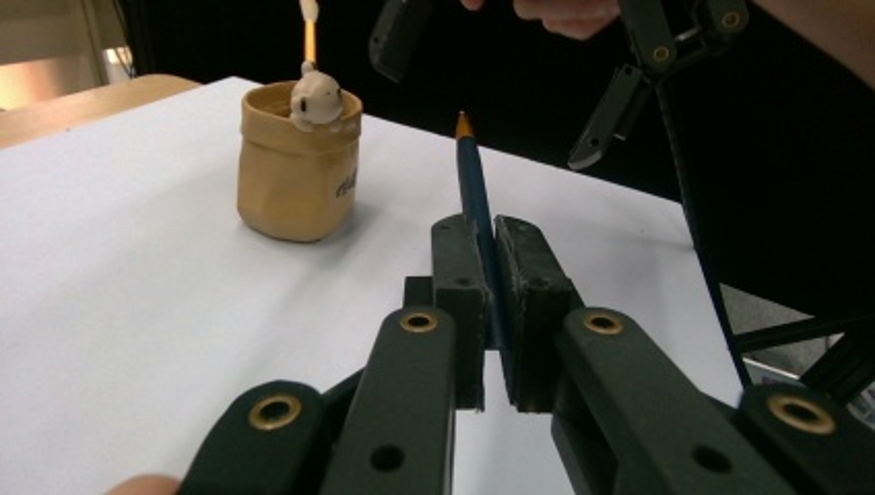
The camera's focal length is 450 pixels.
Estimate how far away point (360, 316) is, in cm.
24.2
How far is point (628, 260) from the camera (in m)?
0.334
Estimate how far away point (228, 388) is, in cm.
19.3
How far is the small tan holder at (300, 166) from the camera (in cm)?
26.2
